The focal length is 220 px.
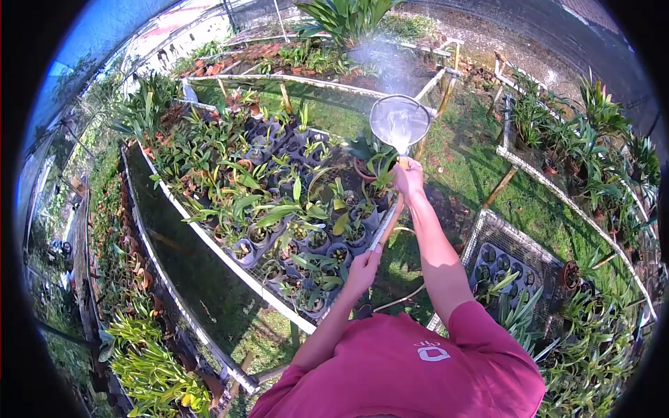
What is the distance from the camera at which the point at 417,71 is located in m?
1.41

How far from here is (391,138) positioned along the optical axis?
664 millimetres

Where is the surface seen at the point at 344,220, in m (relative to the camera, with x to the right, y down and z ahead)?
(-0.011, 0.026, 0.859)

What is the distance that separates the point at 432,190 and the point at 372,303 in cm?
103.3

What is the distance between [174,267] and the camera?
1.47m

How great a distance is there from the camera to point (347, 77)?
141.2cm

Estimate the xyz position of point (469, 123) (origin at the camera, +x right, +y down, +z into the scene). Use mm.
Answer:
(1364, -1012, 1960)

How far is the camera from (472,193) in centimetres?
163.2

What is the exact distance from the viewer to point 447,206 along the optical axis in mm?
1628

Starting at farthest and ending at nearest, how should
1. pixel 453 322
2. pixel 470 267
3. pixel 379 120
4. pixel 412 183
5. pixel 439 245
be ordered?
pixel 470 267 → pixel 379 120 → pixel 412 183 → pixel 439 245 → pixel 453 322

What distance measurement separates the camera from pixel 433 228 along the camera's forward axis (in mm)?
444

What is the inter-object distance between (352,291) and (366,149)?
2.143 feet

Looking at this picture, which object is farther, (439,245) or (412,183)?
(412,183)

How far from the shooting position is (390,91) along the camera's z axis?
1.56 meters

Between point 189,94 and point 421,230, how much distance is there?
12.744ft

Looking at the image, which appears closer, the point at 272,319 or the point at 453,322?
the point at 453,322

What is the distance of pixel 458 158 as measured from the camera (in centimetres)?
177.6

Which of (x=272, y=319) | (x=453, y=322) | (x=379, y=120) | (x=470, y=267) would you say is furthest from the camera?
(x=272, y=319)

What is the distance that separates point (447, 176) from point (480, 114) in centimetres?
113.6

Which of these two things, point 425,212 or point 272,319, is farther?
point 272,319

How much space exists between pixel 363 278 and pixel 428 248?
0.16 m

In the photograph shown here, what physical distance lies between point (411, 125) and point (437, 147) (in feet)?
4.66

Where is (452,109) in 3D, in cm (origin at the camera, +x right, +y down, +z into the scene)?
(121.6, -120.3, 203.7)
